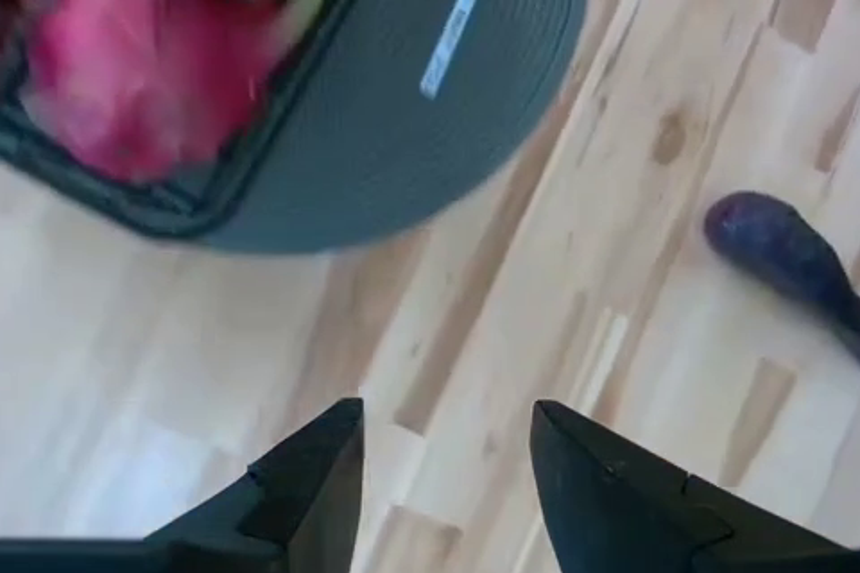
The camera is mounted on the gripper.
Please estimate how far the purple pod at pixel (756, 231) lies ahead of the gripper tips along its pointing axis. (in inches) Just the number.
9.2
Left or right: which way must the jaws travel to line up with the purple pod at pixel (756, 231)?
right
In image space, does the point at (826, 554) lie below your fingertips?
yes
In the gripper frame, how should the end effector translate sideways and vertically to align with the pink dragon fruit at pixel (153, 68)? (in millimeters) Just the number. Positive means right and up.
(-103, 72)
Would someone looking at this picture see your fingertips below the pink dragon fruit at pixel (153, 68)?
yes
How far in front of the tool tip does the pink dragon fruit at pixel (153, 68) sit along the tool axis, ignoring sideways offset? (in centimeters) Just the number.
13.4
